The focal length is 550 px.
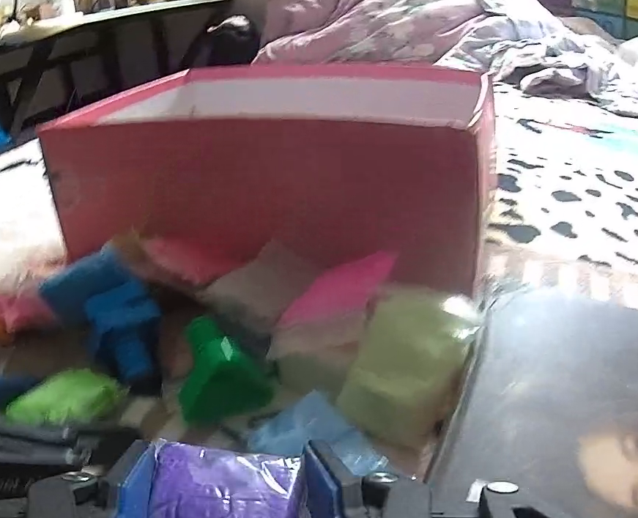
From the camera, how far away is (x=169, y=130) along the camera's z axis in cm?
28.5

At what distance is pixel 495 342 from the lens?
0.731 feet

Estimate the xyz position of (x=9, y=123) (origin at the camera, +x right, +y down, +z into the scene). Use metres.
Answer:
(-0.849, -0.410, 1.328)

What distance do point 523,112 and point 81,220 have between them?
0.652m

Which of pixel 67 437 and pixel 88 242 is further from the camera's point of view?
pixel 88 242

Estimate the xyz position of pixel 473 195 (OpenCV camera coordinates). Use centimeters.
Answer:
(7.3, -3.1, 24.9)

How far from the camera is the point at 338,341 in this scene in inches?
8.76

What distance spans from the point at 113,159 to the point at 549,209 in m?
0.336

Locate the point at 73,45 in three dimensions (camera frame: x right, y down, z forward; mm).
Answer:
(-939, -889, 1917)

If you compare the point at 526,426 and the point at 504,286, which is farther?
the point at 504,286

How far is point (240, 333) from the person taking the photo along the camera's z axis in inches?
9.84

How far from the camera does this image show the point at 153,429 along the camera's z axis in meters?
0.225

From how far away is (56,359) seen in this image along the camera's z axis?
269mm

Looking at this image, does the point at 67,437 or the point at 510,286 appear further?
the point at 510,286

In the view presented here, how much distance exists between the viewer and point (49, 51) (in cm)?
124.8

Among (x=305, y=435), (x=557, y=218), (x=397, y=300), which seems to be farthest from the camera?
(x=557, y=218)

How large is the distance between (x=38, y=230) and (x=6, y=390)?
257mm

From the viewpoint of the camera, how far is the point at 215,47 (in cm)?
170.6

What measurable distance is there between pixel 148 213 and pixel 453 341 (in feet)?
0.636

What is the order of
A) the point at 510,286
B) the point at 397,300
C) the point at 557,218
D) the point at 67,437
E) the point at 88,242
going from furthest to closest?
1. the point at 557,218
2. the point at 88,242
3. the point at 510,286
4. the point at 397,300
5. the point at 67,437

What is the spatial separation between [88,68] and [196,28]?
19.80 inches

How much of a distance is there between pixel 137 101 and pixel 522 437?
384 millimetres

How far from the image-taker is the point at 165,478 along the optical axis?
115 mm
